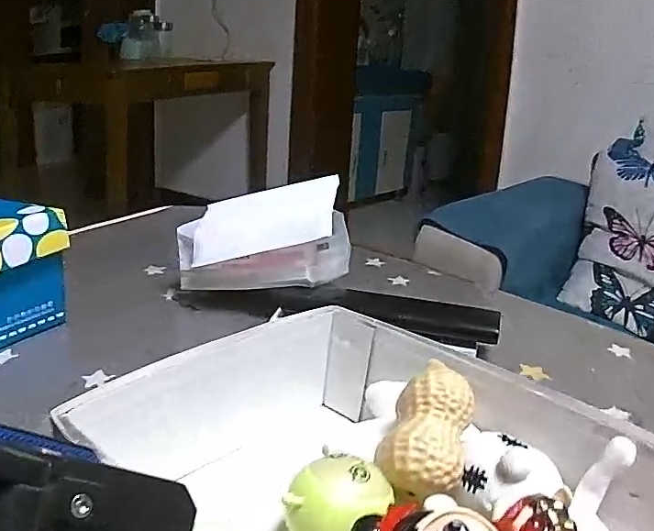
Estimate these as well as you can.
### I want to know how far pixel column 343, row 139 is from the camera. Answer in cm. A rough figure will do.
270 cm

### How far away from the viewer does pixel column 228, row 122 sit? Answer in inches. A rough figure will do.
105 in

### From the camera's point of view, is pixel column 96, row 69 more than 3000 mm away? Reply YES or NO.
NO

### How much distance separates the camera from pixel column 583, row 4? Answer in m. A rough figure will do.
1.77 m

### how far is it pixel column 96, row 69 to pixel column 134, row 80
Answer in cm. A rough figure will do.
14 cm

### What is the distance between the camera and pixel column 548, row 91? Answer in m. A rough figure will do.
1.91 m

